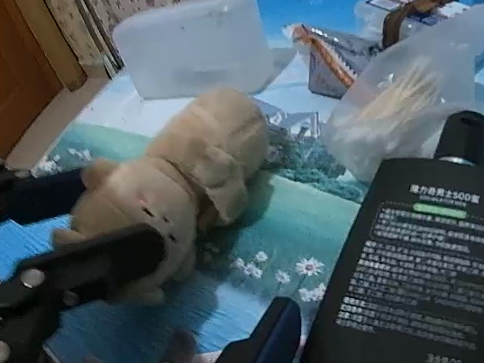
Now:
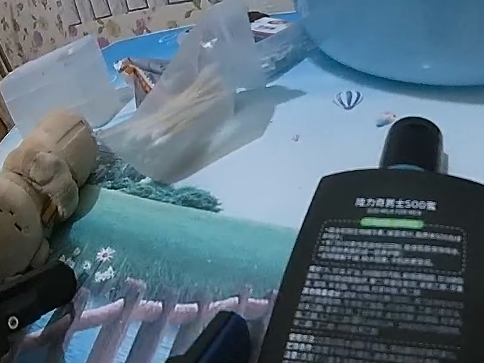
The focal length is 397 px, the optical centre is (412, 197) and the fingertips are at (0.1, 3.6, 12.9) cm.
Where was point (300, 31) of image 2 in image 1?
out of view
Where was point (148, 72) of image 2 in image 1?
[335, 48]
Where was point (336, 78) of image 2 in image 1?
out of view
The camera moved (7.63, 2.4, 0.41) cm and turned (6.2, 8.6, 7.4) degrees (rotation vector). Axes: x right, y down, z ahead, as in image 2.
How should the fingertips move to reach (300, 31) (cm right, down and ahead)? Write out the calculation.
In image 1: out of view, so can't triangulate
Depth by eye ≈ 22.9 cm
Right of the camera ≈ -7.1 cm
Down from the camera ≈ -10.5 cm
From the fingertips = (right, down, depth) - fingertips = (-7.1, -10.5, 22.9) - (0.1, 3.6, 12.9) = (-7.2, -14.1, 10.0) cm
Would the fingertips close on that exact spot? no
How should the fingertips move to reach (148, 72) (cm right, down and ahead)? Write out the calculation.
In image 1: (335, 48)
Lens distortion: too large to triangulate
Depth by eye ≈ 18.7 cm
Right of the camera ≈ -15.5 cm
Down from the camera ≈ -7.3 cm
From the fingertips = (right, down, depth) - fingertips = (-15.5, -7.3, 18.7) - (0.1, 3.6, 12.9) = (-15.6, -10.9, 5.8) cm
Would the fingertips close on that exact spot? no
